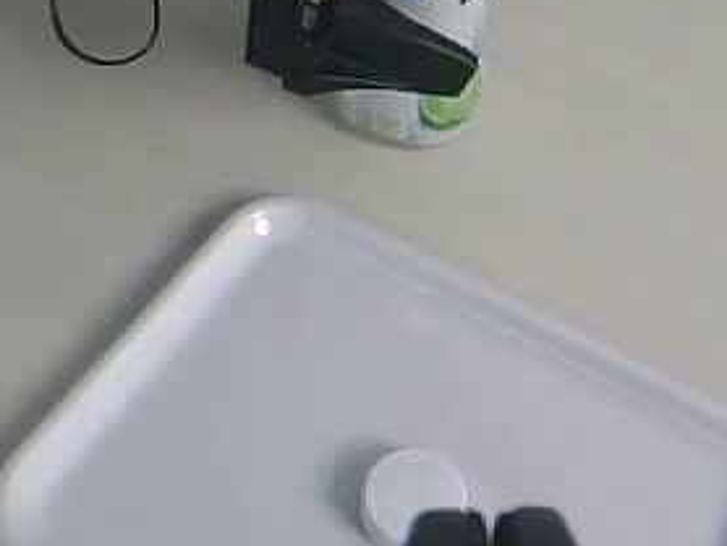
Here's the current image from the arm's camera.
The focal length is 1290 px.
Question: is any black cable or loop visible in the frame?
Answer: Yes, at the top left.

Question: Please tell me the depth of the tray near (223, 432) as seen from the camera.
Answer: 49.6 centimetres

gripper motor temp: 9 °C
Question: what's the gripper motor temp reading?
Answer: The gripper motor temp reads 9 °C.

Question: How far is the spot at (158, 461) from where the picture was taken?
Answer: 48.9 centimetres

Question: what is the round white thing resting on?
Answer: The round white thing is on the pale tray.

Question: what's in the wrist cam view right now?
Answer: A pale tray on a beige surface with a round white object in it, dark gripper tips at the bottom edge, and a black item by a white and green object at the top.

Question: What is the depth value of the spot at (634, 325)?
Answer: 52.7 centimetres

